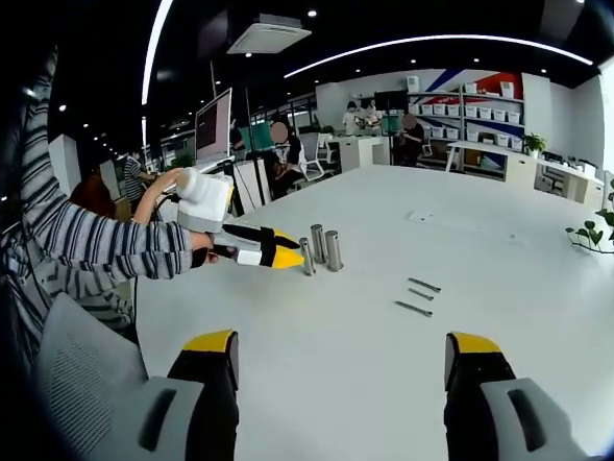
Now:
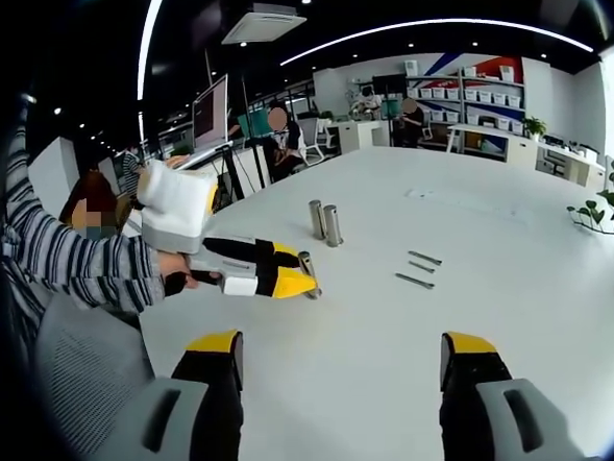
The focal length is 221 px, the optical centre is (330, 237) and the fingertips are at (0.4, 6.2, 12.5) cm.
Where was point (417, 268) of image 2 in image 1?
[416, 295]
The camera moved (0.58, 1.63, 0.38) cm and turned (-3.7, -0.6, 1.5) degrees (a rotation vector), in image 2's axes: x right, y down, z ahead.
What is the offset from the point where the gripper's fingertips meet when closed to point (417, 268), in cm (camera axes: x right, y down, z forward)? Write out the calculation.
In image 1: (416, 295)
Lens distortion: too large to triangulate
Depth ~ 28.1 cm
Right of the camera ~ 11.7 cm
Down from the camera ~ 4.1 cm
Offset = (right, down, depth) - fingertips = (11.7, 4.1, 28.1) - (0.4, 6.2, 12.5) = (11.3, -2.1, 15.6) cm
Would the fingertips close on that exact spot? no
